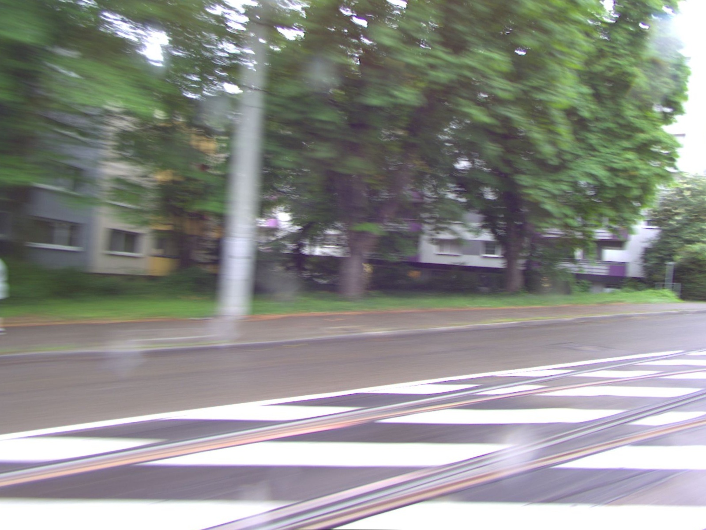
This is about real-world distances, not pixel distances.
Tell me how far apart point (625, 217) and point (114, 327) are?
796 inches

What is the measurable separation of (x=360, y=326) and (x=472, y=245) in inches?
1178

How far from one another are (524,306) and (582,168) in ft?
19.6

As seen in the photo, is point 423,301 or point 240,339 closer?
point 240,339

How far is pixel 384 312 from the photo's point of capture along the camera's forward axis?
41.7 ft

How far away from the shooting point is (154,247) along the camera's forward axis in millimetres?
27483

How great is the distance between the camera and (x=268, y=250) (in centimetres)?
2310

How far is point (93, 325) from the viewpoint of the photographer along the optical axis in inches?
347

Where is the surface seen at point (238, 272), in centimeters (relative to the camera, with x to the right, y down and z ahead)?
(-288, 18, 1083)

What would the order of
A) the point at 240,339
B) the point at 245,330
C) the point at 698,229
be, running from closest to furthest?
1. the point at 240,339
2. the point at 245,330
3. the point at 698,229

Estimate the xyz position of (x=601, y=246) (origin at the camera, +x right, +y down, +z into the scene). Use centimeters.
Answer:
(1907, -137, 3351)

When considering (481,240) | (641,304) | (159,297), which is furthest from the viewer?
(481,240)

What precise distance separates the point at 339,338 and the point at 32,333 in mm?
5760

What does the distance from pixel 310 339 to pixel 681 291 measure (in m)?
26.0

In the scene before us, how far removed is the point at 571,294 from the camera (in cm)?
2209

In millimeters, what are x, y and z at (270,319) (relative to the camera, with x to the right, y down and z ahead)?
(-2022, 1280, 10648)

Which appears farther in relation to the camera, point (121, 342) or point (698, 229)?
point (698, 229)

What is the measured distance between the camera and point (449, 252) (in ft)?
128

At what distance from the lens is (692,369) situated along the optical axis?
6695 millimetres

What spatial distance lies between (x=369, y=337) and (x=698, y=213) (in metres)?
27.8

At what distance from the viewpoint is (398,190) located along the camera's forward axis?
577 inches

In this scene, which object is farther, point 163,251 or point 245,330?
point 163,251

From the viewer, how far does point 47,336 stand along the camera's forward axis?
766 centimetres
